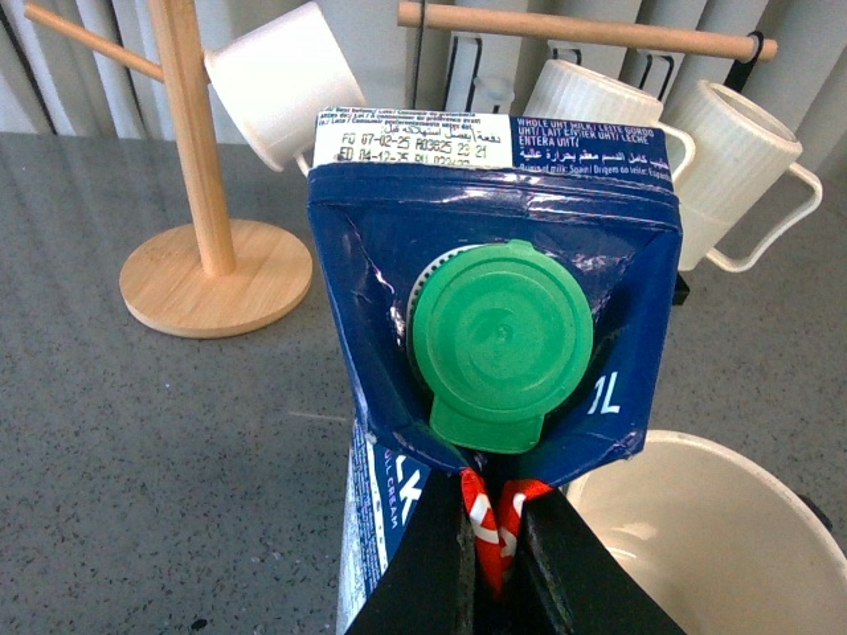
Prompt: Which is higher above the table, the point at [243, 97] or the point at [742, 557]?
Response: point at [243, 97]

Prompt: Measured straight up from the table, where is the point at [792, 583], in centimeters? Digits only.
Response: 6.4

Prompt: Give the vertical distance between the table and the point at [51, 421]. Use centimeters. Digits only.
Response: 0.0

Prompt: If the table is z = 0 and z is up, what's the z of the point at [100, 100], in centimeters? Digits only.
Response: 3.9

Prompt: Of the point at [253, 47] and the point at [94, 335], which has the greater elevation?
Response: point at [253, 47]

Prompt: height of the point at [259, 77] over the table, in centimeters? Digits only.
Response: 15.2

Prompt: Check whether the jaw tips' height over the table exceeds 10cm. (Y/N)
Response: Y

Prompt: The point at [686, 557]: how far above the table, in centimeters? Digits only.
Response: 3.1

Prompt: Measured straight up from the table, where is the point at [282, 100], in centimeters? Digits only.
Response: 14.2

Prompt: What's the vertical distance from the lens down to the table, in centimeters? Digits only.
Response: 24.0

